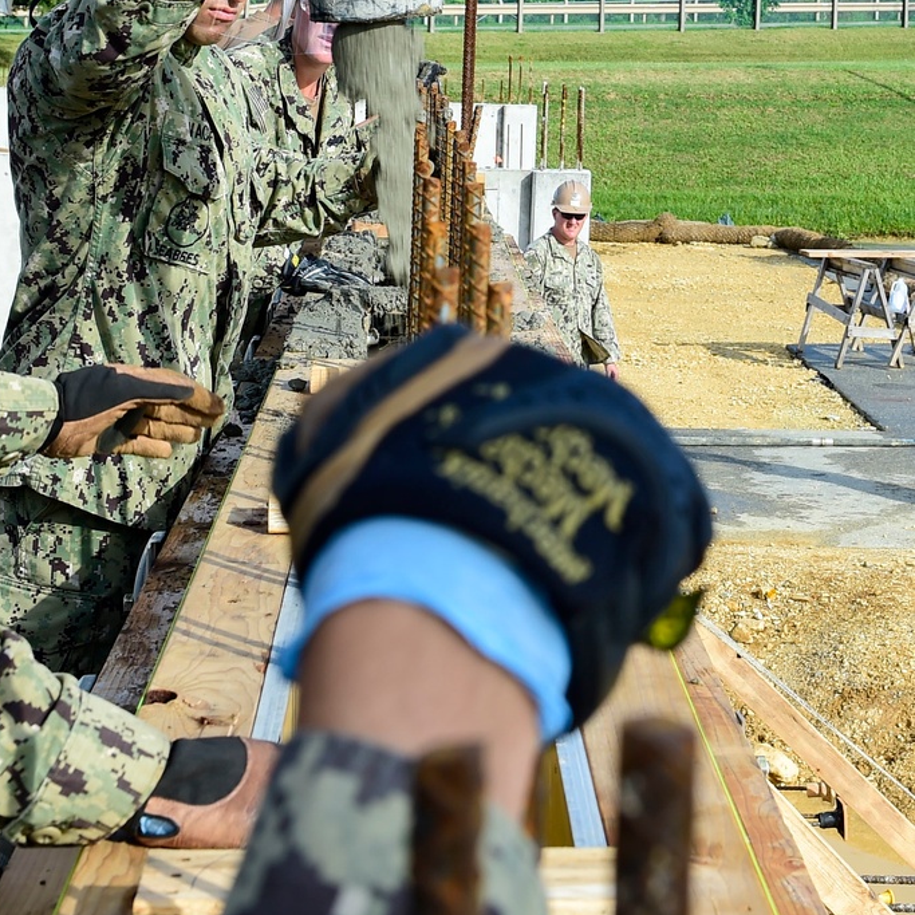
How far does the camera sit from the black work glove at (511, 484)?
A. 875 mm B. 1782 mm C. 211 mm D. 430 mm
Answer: A. 875 mm
